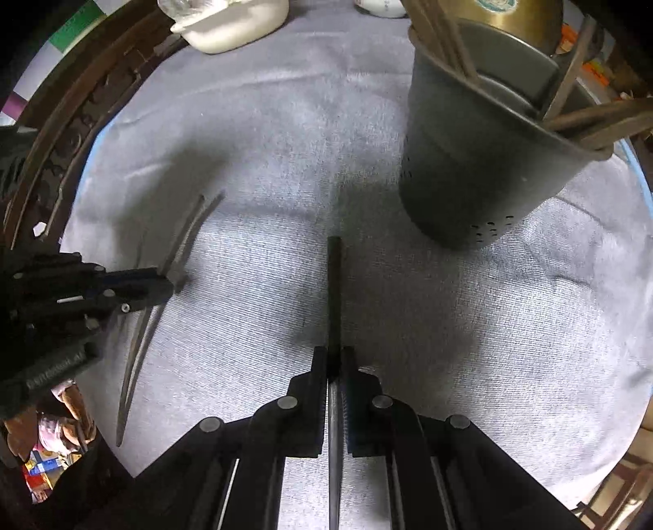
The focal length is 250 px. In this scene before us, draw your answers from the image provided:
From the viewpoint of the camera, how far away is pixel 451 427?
0.062 metres

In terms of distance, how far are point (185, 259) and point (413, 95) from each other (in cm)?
16.7

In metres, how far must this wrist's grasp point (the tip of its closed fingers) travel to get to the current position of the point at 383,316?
0.034

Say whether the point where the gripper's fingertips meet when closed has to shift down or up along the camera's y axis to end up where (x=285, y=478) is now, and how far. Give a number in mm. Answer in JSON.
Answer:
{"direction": "down", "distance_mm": 86}

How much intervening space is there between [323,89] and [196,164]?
12.5 cm

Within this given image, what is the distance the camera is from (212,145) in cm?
17.0

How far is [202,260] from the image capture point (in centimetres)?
15.4

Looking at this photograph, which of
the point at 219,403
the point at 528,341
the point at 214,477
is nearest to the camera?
the point at 214,477

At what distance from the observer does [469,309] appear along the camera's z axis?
124 millimetres

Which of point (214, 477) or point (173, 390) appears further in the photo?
point (173, 390)

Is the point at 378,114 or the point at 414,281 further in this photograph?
the point at 378,114

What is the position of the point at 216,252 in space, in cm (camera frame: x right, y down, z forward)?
(-7.6, -2.3, 15.2)

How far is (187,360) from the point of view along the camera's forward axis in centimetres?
14.5

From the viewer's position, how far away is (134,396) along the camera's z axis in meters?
0.150

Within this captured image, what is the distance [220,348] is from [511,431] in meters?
0.194

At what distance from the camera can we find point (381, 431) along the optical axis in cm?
6.7

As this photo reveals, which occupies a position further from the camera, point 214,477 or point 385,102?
point 385,102

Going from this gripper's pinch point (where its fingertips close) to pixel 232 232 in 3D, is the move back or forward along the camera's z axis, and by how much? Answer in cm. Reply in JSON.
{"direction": "forward", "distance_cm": 2.3}

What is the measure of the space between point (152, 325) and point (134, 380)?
0.058m

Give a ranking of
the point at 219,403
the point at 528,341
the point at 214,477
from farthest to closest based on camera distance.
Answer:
the point at 219,403
the point at 528,341
the point at 214,477

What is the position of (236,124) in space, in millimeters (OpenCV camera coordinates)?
(-81, -140, 171)

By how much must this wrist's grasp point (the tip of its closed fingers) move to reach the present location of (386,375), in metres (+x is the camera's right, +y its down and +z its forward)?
(0.029, 0.011, -0.003)

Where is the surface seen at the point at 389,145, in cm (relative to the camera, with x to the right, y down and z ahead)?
(4.0, -9.5, 14.6)

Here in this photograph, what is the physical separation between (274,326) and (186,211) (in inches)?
4.51

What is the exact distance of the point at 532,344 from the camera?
11.4cm

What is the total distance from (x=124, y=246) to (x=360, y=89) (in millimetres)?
249

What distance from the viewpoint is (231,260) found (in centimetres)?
15.0
